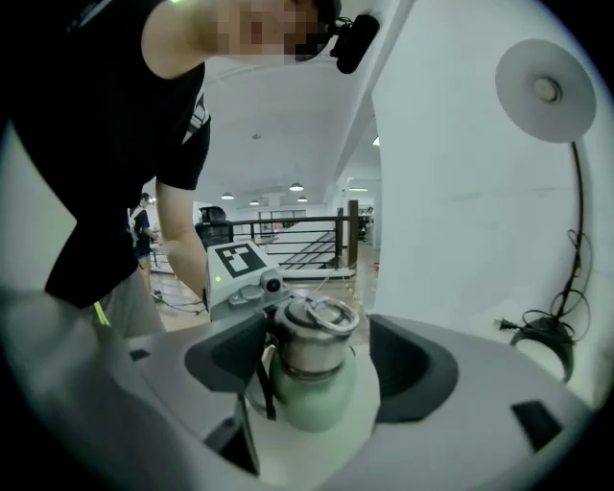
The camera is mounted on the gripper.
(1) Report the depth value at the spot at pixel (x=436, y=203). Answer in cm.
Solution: Around 49.6 centimetres
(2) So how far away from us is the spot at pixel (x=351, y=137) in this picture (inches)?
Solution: Around 69.3 inches
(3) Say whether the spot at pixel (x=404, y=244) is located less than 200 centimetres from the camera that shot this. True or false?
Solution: True
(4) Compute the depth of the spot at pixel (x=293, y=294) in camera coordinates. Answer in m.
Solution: Around 0.186 metres
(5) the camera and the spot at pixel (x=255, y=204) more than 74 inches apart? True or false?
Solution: True
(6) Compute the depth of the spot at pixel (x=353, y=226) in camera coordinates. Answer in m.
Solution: Around 2.208 metres
